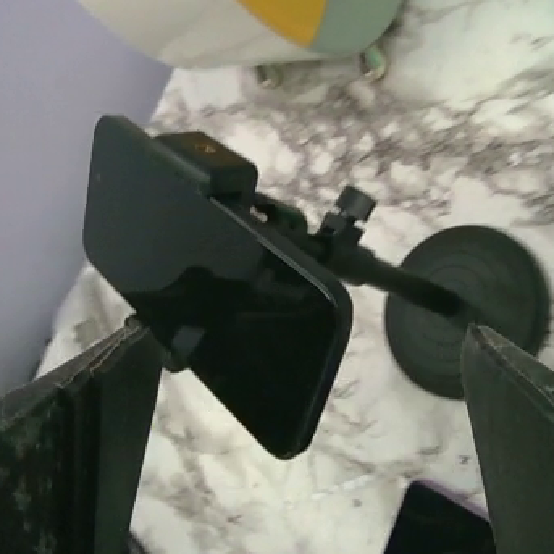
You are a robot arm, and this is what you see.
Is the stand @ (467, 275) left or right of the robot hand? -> Right!
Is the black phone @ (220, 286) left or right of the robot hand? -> Left!
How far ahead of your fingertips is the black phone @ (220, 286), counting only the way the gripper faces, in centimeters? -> That'd be 5.0 cm.
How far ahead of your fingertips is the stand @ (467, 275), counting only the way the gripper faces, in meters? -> Close to 0.166 m.
